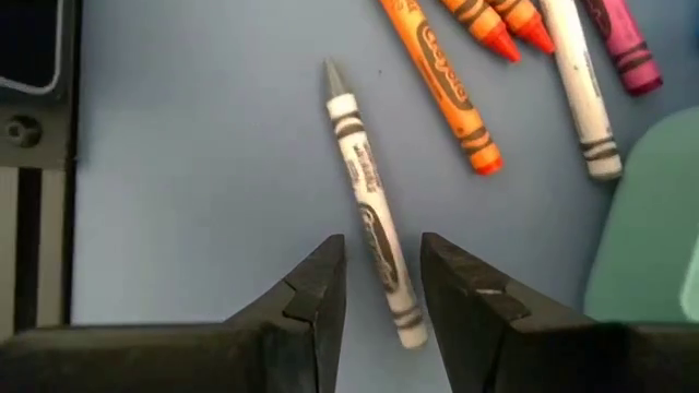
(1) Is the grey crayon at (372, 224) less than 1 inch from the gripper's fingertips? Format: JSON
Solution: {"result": true}
